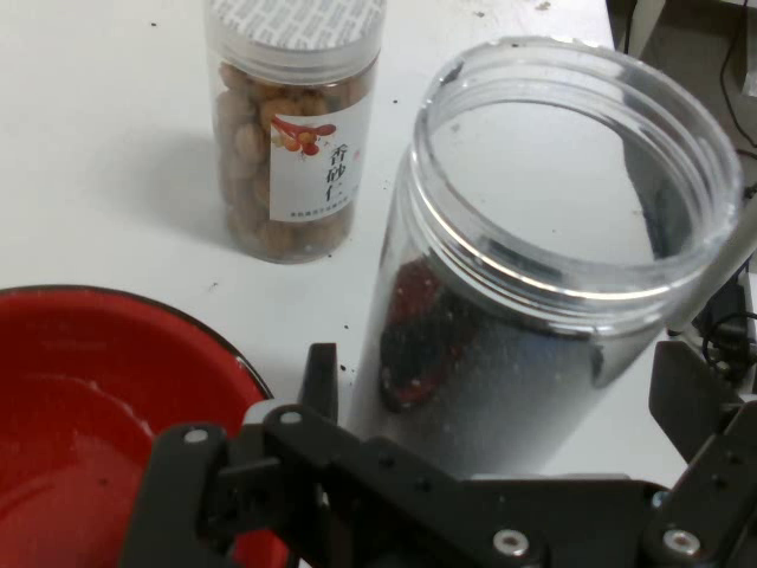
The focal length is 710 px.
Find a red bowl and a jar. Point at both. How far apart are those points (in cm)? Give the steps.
Red bowl: pixel (107, 367), depth: about 24.9 cm
Jar: pixel (292, 64), depth: about 23.9 cm
Difference in the image plane: about 12.1 cm
Depth difference = 24.9 - 23.9 = 1.0 cm
Straight-line distance = sqrt(difference in the image plane^2 + depth difference^2) = sqrt(12.1^2 + 1.0^2) = 12.1 cm
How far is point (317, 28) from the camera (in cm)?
24.1
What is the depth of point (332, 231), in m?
0.324
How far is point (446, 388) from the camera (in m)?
0.167
